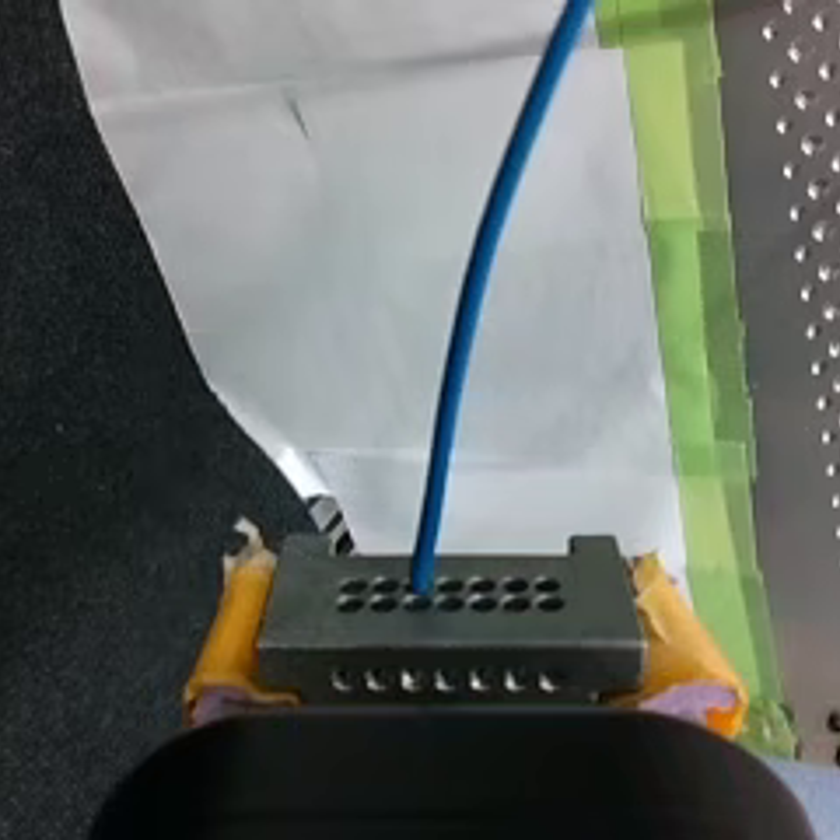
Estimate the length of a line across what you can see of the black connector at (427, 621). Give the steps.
True size ≈ 4.0 cm
Edge pixels: (264, 621), (635, 621)
Apparent size = 635 - 264 = 371 px
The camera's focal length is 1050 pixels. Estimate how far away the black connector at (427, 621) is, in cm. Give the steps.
Depth = focal length * true size / apparent size = 1050 * 4.0 / 371 = 11.3 cm
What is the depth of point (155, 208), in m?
0.652
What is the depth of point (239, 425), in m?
0.741
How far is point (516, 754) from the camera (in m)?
0.081
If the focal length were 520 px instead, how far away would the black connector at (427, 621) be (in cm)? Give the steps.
Depth = focal length * true size / apparent size = 520 * 4.0 / 371 = 5.6 cm
